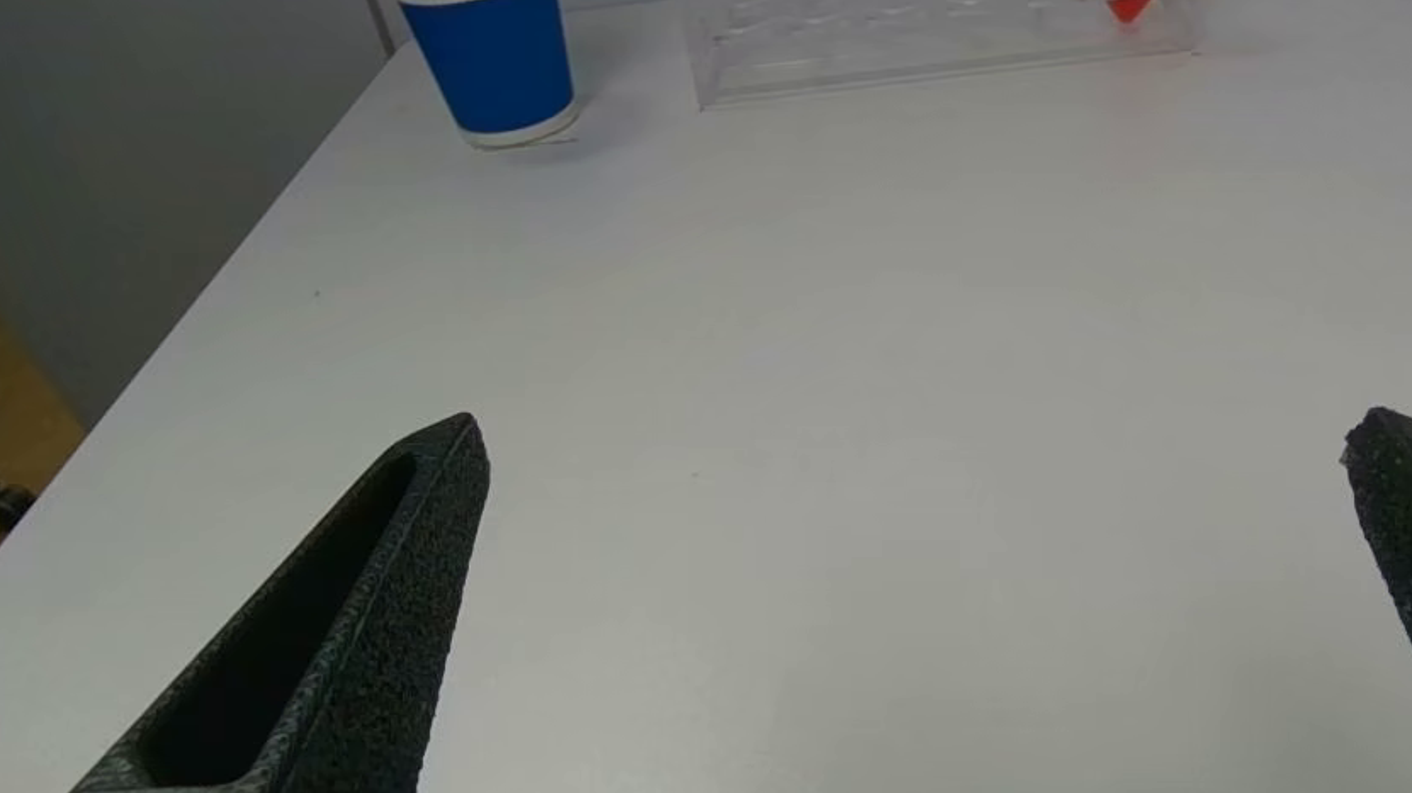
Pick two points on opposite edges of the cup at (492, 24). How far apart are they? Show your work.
Real size ≈ 6.7 cm
Endpoints: (415, 36), (561, 14)
Size in pixels = sqrt((561 - 415)^2 + (36 - 14)^2) = 148 px
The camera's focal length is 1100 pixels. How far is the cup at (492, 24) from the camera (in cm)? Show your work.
Distance = focal length * real size / size in pixels = 1100 * 6.7 / 148 = 49.8 cm
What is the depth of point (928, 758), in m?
0.246
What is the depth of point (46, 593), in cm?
32.5
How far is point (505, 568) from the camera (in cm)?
30.9
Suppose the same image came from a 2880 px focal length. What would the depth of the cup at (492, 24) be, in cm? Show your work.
Distance = focal length * real size / size in pixels = 2880 * 6.7 / 148 = 130.4 cm
